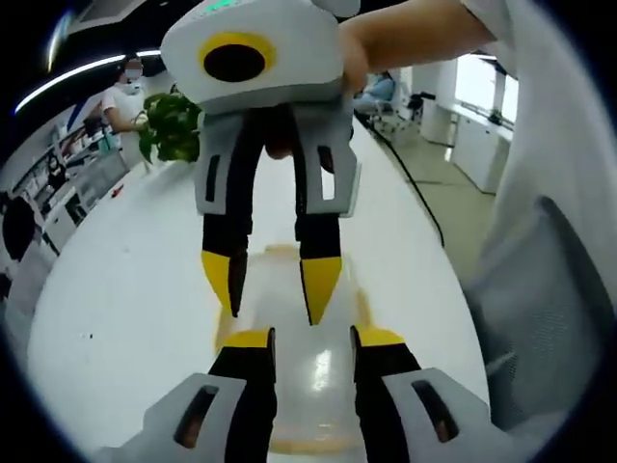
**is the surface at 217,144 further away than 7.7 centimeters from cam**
yep

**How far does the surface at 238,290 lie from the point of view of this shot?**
12.6 centimeters

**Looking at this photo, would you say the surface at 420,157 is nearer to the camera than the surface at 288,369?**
nope

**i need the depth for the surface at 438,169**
220.5 centimeters

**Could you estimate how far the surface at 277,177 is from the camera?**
45.2 centimeters

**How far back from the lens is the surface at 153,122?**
35.8 centimeters

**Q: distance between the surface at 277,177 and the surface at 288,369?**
38.8 centimeters

